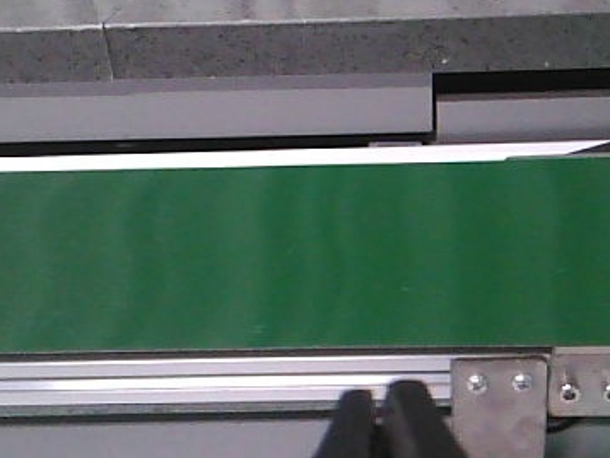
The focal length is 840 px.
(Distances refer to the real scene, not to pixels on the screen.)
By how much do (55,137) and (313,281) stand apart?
14.25 inches

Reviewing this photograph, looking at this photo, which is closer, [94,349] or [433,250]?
[94,349]

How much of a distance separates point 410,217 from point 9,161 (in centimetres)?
37.4

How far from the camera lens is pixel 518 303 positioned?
307 mm

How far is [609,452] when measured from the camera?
0.334 metres

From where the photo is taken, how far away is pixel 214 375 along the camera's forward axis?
0.990 feet

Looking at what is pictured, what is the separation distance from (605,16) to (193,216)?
31.1cm

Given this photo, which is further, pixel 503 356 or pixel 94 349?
pixel 94 349

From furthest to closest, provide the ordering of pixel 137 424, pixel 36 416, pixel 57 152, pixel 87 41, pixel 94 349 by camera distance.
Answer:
pixel 57 152 > pixel 87 41 > pixel 137 424 > pixel 36 416 > pixel 94 349

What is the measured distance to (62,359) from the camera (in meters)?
0.307

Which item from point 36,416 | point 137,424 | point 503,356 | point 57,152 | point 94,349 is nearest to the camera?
point 503,356

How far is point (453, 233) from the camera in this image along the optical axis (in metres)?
0.354

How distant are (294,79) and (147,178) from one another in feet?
0.628

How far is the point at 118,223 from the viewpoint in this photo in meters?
0.388

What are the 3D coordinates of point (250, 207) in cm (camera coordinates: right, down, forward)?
(-2.5, -1.0, 39.1)

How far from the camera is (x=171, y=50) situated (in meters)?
0.574

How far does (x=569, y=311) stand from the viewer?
299mm

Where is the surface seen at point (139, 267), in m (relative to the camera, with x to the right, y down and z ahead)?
(-0.068, 0.016, 0.353)

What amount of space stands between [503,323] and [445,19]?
0.299 metres

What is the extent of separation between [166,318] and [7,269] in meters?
0.083

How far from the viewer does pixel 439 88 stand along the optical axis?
59.1 cm

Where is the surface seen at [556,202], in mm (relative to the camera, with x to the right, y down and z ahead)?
(113, -12, 370)

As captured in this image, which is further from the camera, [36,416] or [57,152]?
[57,152]
